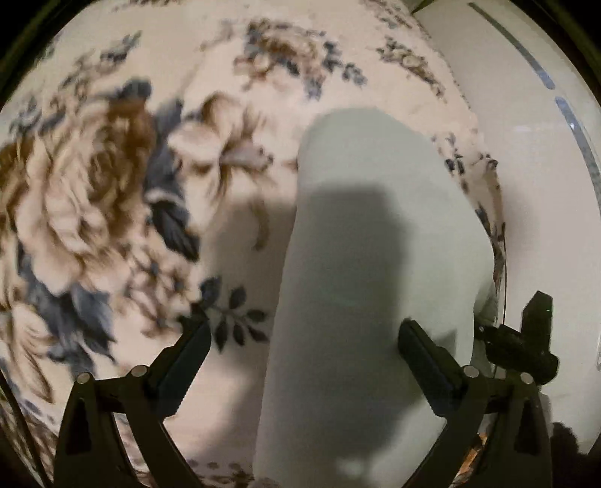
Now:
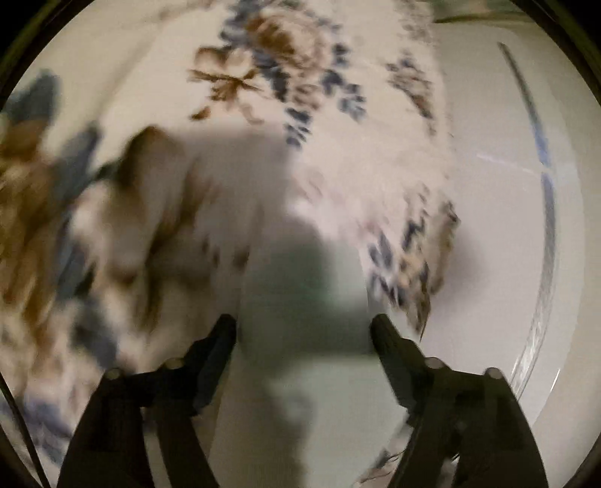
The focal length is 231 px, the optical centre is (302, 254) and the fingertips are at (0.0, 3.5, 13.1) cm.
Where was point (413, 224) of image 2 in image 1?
[450, 162]
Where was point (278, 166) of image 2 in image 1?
[305, 109]
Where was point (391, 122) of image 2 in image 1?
[393, 85]
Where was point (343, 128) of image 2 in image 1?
[348, 89]
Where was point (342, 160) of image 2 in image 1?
[355, 107]
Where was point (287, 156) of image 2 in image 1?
[310, 104]
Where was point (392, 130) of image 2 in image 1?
[396, 91]
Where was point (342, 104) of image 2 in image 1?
[344, 76]
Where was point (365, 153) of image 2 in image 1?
[375, 103]
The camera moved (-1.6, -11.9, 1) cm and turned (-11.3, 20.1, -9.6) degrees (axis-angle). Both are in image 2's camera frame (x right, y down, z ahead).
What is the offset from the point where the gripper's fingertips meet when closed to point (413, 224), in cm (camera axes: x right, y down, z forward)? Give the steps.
In image 1: (450, 162)
Lens distortion: too large to triangulate
Depth ≈ 29.5 cm
Right of the camera ≈ 15.6 cm
Down from the camera ≈ -4.1 cm
Offset = (right, down, depth) − fingertips = (15.6, -4.1, 29.5) − (0.0, 3.5, 13.1) = (15.6, -7.6, 16.4) cm
Would the fingertips close on that exact spot? no
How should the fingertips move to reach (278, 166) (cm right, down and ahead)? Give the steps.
In image 1: (305, 109)
Lens distortion: too large to triangulate
Depth ≈ 14.5 cm
Right of the camera ≈ -1.6 cm
Down from the camera ≈ -5.8 cm
Offset = (right, down, depth) − fingertips = (-1.6, -5.8, 14.5) − (0.0, 3.5, 13.1) = (-1.6, -9.3, 1.4) cm
Would the fingertips close on that exact spot? no
